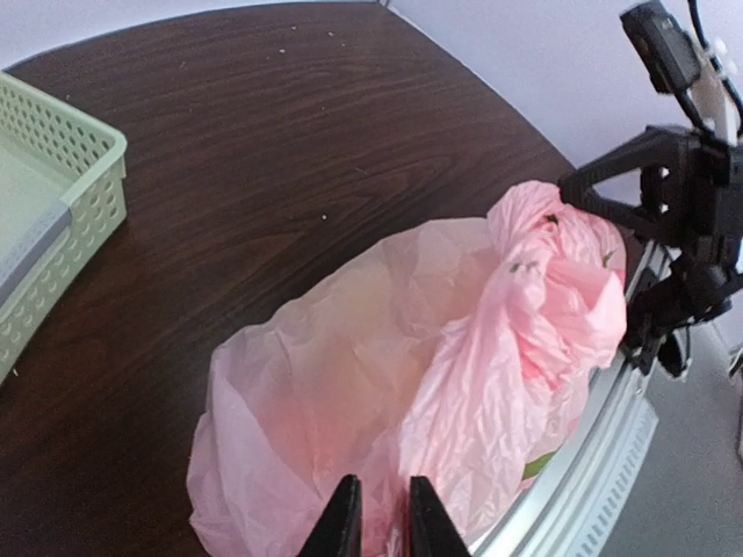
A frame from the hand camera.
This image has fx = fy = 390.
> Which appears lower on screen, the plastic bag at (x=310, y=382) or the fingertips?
the fingertips
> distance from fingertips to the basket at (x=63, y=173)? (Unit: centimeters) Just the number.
35.7
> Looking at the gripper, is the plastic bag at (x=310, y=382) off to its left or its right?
left
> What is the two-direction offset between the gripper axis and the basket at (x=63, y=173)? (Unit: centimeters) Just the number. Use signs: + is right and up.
[-28.1, 7.6]
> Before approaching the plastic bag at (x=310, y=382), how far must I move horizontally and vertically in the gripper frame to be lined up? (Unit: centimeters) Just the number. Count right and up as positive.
[-4.7, -6.4]
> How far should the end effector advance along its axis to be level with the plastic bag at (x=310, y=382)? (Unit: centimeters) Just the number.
13.0
